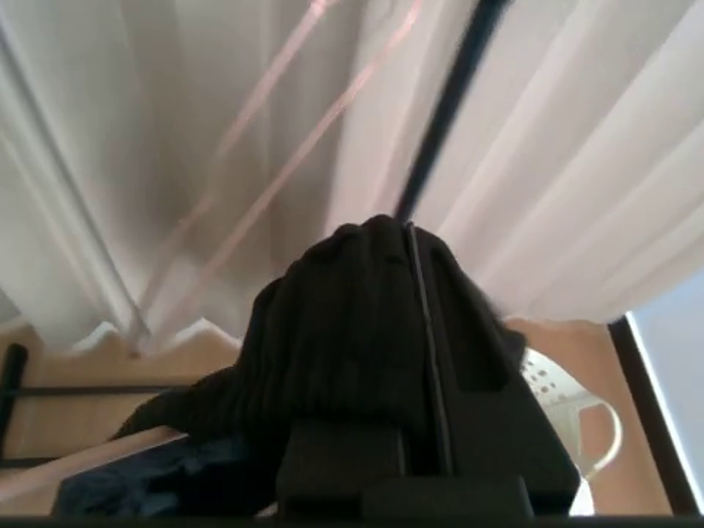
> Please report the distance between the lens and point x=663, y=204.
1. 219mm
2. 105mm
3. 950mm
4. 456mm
3. 950mm
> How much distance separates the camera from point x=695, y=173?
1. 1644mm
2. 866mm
2. 866mm
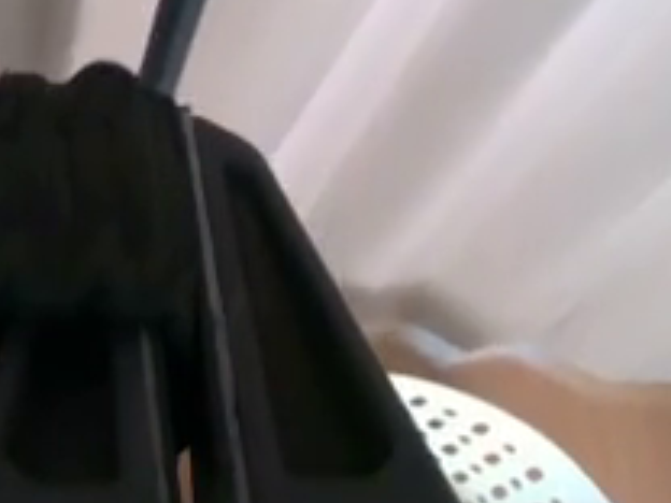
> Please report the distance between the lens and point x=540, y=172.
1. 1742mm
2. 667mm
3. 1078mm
3. 1078mm
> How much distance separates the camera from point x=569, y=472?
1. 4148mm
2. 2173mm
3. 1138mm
3. 1138mm
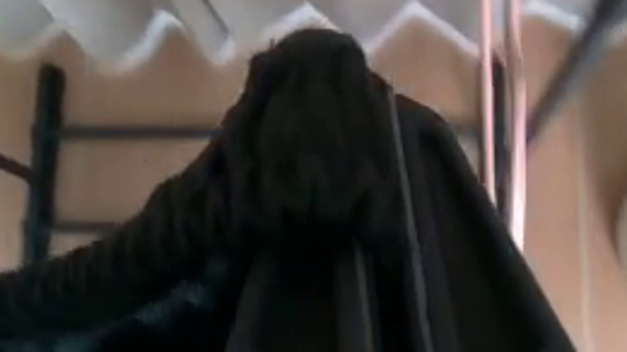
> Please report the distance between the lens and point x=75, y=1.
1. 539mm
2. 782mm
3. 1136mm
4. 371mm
3. 1136mm
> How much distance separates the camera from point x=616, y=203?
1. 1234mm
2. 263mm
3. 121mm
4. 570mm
1. 1234mm
